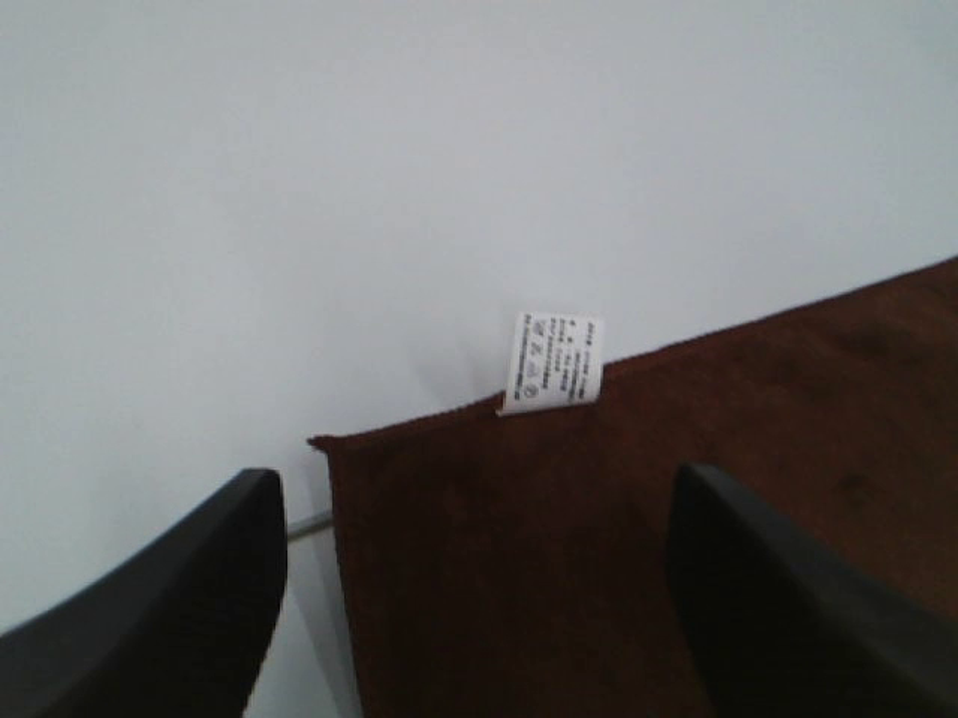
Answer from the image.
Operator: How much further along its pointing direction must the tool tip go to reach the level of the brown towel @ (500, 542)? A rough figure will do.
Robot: 69 millimetres.
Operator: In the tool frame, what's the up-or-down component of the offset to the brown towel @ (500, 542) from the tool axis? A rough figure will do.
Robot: Down by 57 millimetres.
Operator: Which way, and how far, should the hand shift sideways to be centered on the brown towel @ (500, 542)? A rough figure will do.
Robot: Right by 8 millimetres.
